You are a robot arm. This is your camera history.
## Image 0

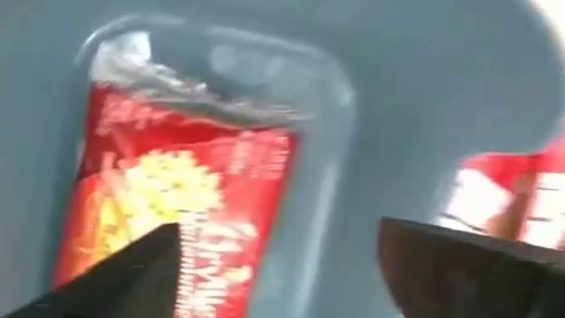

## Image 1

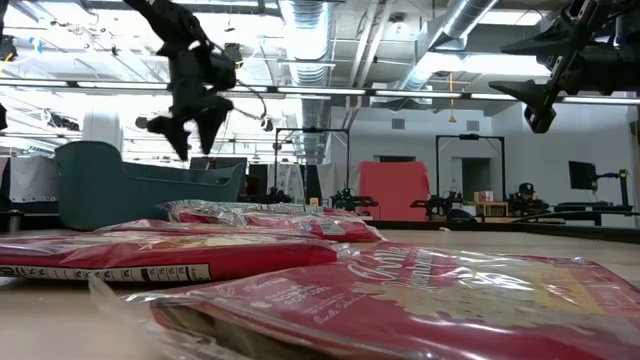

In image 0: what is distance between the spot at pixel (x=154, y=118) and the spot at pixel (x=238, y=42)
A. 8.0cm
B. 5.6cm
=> B
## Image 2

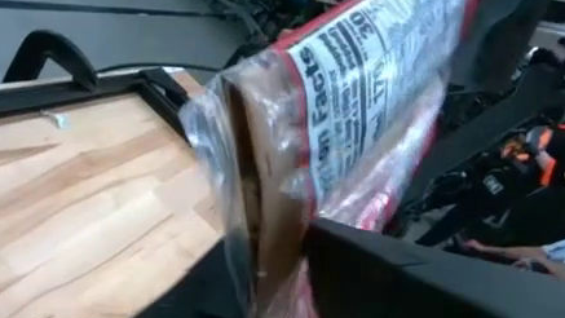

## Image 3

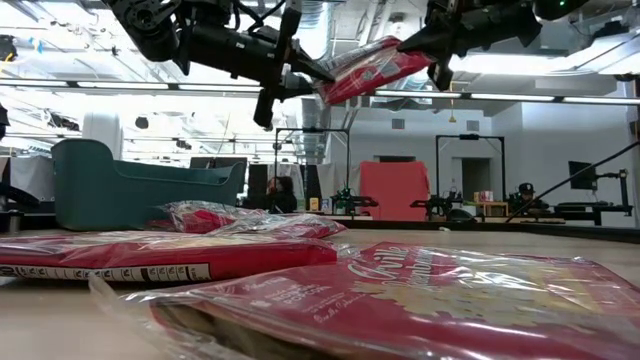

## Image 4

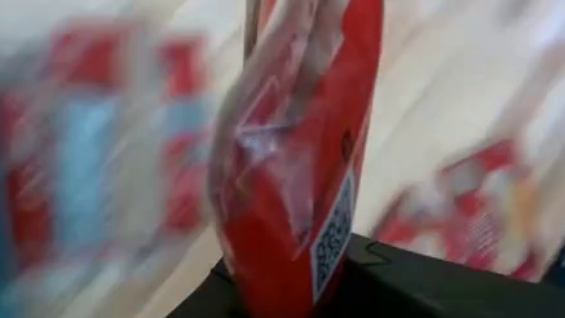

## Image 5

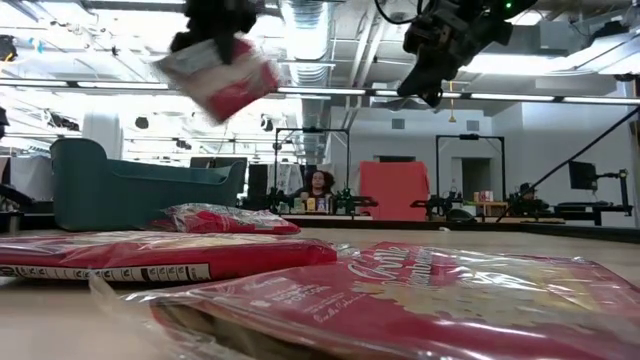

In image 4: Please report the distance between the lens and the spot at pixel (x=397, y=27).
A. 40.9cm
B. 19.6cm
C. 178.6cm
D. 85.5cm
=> A
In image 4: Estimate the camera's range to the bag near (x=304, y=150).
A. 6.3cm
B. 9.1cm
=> A
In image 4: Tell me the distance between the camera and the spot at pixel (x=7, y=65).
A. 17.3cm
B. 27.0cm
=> B
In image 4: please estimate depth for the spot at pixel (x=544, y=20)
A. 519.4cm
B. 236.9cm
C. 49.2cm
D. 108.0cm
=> C
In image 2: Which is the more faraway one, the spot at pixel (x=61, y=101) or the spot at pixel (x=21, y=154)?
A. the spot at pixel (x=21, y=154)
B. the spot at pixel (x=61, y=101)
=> B
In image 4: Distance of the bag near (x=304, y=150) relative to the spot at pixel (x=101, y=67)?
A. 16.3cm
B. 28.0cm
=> B
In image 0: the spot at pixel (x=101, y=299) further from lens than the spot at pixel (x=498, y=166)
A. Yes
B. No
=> B
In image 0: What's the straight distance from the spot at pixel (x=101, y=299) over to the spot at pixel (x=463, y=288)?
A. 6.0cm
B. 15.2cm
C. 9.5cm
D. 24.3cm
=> A
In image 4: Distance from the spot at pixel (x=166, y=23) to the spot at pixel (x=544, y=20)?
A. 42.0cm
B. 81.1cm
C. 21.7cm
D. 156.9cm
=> A
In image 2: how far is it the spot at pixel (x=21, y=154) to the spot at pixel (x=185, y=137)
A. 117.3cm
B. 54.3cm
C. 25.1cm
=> C
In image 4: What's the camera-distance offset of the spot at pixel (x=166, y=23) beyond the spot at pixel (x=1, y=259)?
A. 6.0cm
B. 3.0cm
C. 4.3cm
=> C
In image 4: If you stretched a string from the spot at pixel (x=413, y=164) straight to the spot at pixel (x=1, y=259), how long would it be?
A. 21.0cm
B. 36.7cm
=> B
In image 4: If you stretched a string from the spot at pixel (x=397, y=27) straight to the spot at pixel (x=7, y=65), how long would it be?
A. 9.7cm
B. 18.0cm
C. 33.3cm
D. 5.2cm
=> C
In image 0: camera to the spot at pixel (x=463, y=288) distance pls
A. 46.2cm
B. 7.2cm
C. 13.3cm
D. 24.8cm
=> B
